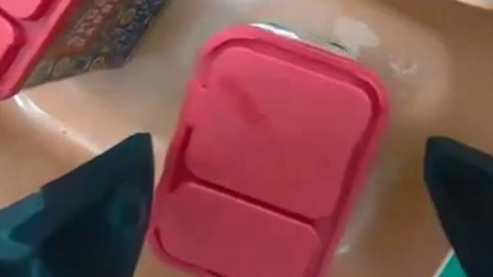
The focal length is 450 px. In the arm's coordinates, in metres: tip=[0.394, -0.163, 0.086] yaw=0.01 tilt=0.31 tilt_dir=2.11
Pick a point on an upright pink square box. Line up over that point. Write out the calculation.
Upright pink square box: pixel (273, 164)
Spot straight below the gripper: (290, 152)
Gap right in the image ≈ -0.004 m
Gap up in the image ≈ -0.002 m
Image right, in the arm's axes = (cos(yaw), sin(yaw)) = (cos(0.01), sin(0.01)) = (1.000, 0.010)
Image up, in the arm's axes = (-sin(yaw), cos(yaw)) = (-0.010, 1.000)
Move = gap right · image right + gap up · image up = -0.004 · (1.000, 0.010) + (-0.002) · (-0.010, 1.000) = (-0.004, -0.002) m
New position = tip + move = (0.394, -0.163) + (-0.004, -0.002) = (0.390, -0.165) m
Length of the move = √((-0.004)² + (-0.002)²) = 0.004 m
Already lined up (within 0.02 m)? 0.004 < 0.02, so yes
